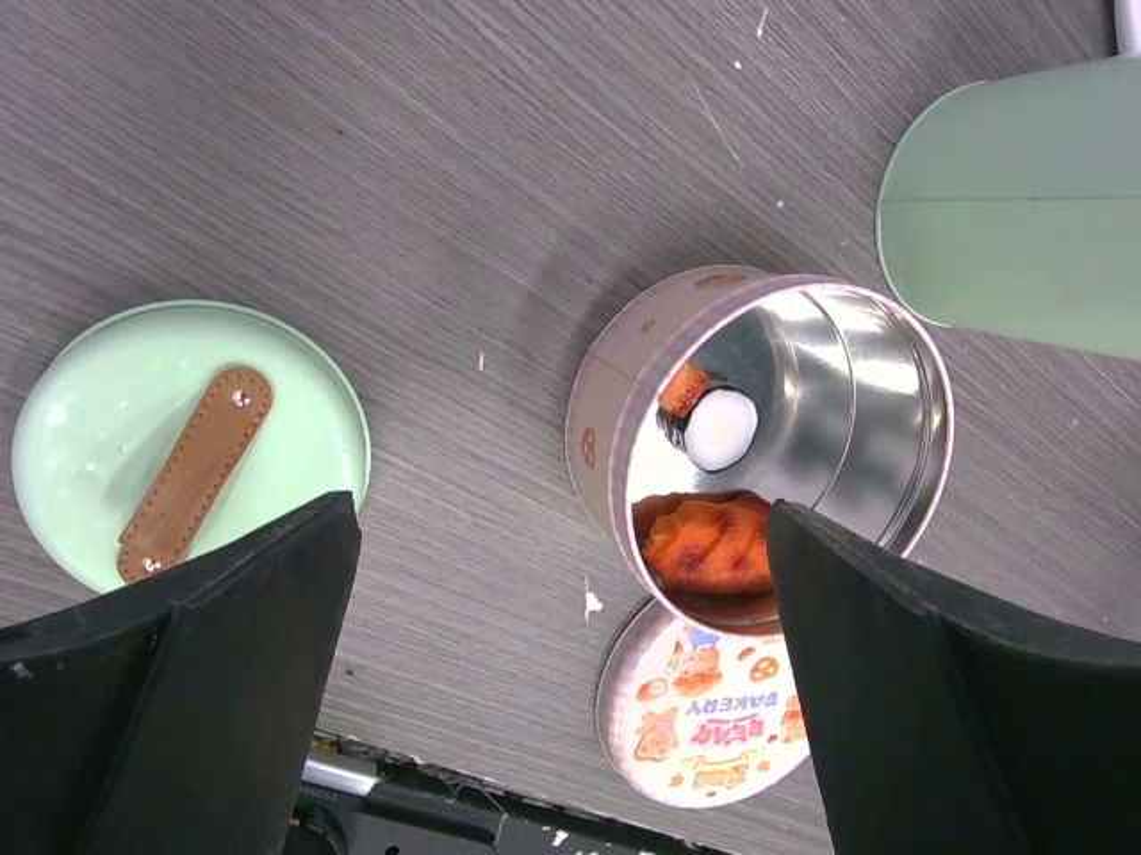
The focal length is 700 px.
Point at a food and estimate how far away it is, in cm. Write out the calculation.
Position in the image: (706, 547)
Edges: (705, 500), (707, 591)
Size in pixels = √((707 - 705)² + (591 - 500)²) = 91 px
Real size ≈ 3.7 cm
Depth = focal length · real size / size in pixels = 700 · 3.7 / 91 = 28.5 cm
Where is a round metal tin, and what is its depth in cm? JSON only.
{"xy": [699, 720], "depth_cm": 33.4}
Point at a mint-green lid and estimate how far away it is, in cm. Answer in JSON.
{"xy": [109, 408], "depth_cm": 21.1}
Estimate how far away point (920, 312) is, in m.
0.317
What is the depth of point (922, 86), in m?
0.290
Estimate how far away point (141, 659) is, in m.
0.073
